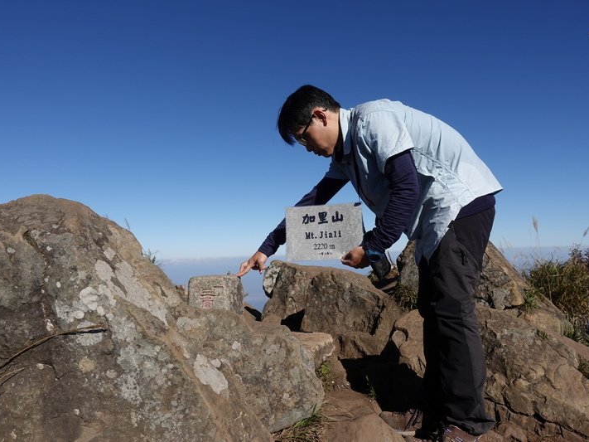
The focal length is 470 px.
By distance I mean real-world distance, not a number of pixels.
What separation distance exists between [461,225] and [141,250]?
79.9 inches

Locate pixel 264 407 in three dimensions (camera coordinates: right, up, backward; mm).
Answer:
(-201, -1257, -3173)

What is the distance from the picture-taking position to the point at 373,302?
228 inches

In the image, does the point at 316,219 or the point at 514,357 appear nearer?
the point at 514,357

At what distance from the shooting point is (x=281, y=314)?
6.62 m

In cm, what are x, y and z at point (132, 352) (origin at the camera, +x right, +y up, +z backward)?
(-76, -61, -221)

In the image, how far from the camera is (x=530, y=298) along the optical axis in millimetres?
6015

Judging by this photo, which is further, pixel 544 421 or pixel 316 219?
pixel 316 219

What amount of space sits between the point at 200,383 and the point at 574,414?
3024 millimetres

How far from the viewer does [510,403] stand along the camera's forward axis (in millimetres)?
3786

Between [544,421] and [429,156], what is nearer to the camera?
[429,156]

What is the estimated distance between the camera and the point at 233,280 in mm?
7226

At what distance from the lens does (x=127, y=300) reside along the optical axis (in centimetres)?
235

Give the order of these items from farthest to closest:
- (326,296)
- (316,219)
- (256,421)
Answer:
(326,296) → (316,219) → (256,421)

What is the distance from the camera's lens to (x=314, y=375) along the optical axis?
11.4 feet

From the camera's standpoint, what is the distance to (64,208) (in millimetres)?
2507

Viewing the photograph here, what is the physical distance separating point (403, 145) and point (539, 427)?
103 inches

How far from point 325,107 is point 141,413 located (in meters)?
2.09

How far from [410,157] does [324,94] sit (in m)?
0.76

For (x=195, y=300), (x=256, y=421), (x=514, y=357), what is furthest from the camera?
(x=195, y=300)

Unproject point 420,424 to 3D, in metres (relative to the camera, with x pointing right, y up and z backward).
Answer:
(0.94, -1.51, -3.49)

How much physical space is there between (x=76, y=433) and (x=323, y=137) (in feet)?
7.15

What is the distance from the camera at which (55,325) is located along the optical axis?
2210 millimetres
